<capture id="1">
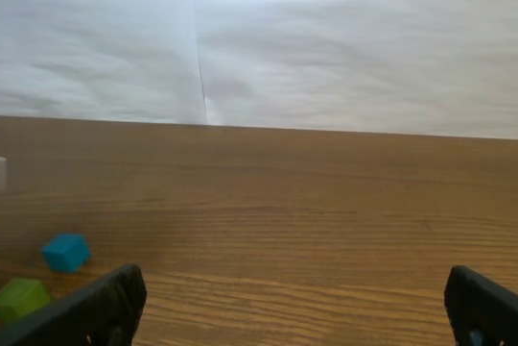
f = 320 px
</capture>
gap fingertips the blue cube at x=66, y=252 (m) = 0.31
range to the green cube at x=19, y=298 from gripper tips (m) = 0.29
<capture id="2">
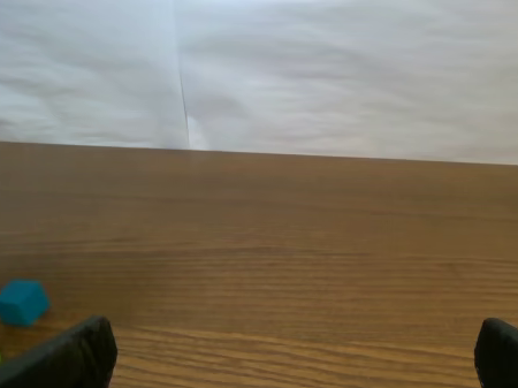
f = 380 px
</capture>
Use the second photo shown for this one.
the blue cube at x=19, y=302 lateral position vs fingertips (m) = left: 0.23
